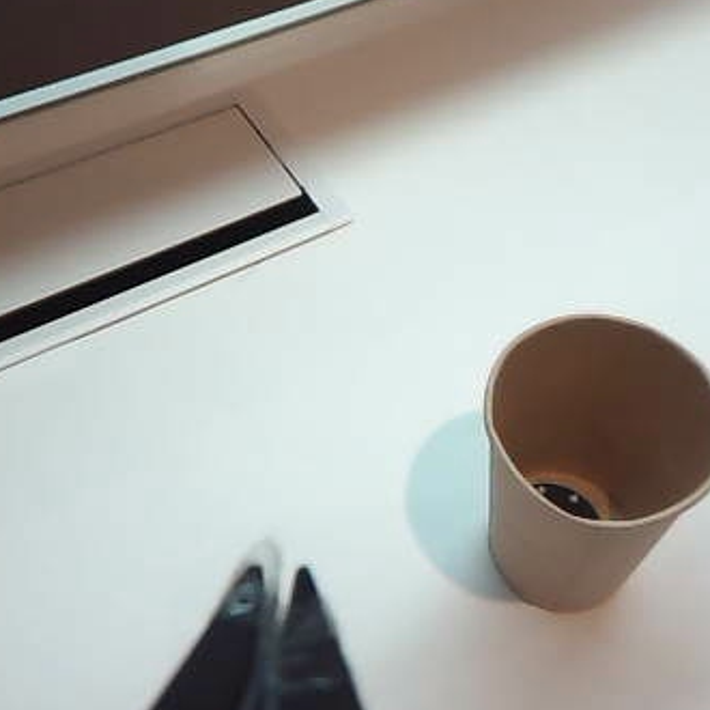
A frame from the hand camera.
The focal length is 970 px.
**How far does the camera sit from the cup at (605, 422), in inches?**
13.8 in

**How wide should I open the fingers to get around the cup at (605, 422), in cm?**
9.4 cm

